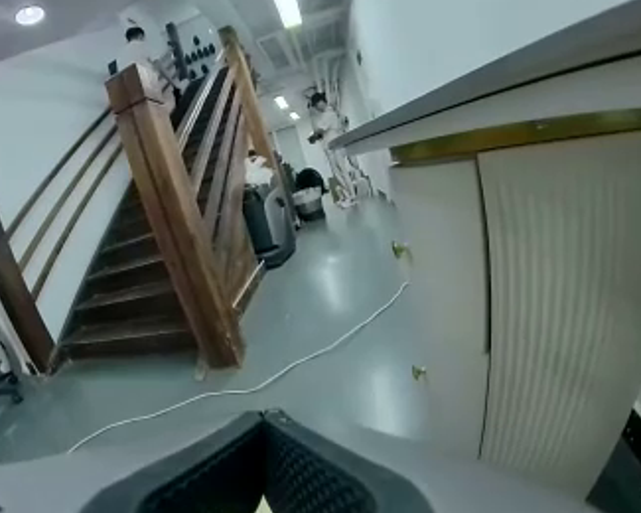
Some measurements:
**Need to know how much deeper the spot at x=393, y=324 is than the spot at x=527, y=139. (Unit: metres)**
About 1.044 meters

**Need depth of the spot at x=428, y=156 from the camera. (Unit: metres)**
About 0.319 meters

**nearer the camera? the spot at x=105, y=369 or the spot at x=486, y=218**
The spot at x=486, y=218

**From the camera, how far is the spot at x=6, y=350 (metres)?**
About 1.241 meters

**How far is the spot at x=75, y=393 from where the picture was taken (metres)?**
About 1.123 meters

**Could you work out the distance between the spot at x=6, y=350 and the spot at x=75, y=393 (metres)?**
About 0.790 meters

